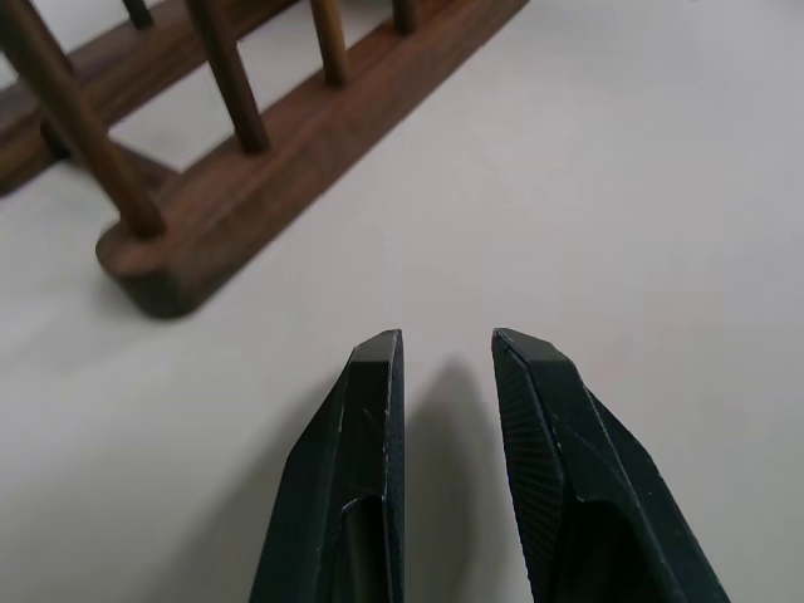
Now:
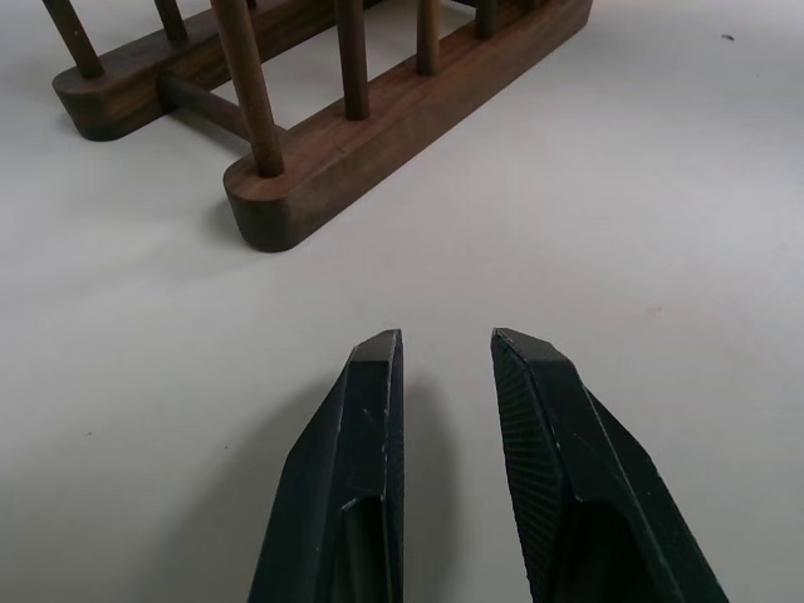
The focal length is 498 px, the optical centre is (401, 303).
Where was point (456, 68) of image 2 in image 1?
[372, 75]
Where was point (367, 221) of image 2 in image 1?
[281, 268]
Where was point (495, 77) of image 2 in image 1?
[423, 77]
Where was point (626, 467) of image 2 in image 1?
on the gripper
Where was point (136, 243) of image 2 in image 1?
[19, 323]
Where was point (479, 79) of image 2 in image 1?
[402, 83]
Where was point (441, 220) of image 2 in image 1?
[366, 257]
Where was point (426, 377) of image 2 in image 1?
hidden
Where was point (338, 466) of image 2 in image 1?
on the gripper
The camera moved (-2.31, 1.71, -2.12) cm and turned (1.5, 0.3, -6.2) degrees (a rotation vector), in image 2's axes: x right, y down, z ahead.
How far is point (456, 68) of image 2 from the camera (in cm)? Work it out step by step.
In image 1: (372, 75)
Lens distortion: small
Without the rotation = (372, 75) rotated by (-1.5, -0.3, 6.2) degrees = (394, 89)
Parallax in x = 394 - 456 = -62 px
Pixels from centre = 394 - 401 = -7 px
Depth = (focal length * move right - pixels from centre * move ahead) / parallax = (498 * (-2.31) - (-7) * (-2.12)) / (-62) = (-1150.38 - 14.84) / (-62) = -1165.22 / (-62) = 18.8 cm
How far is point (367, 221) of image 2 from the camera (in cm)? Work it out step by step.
In image 1: (281, 268)
Lens distortion: small
Without the rotation = (281, 268) rotated by (-1.5, -0.3, 6.2) degrees = (282, 268)
Parallax in x = 282 - 367 = -85 px
Pixels from centre = 282 - 401 = -119 px
Depth = (focal length * move right - pixels from centre * move ahead) / parallax = (498 * (-2.31) - (-119) * (-2.12)) / (-85) = (-1150.38 - 252.28) / (-85) = -1402.66 / (-85) = 16.5 cm
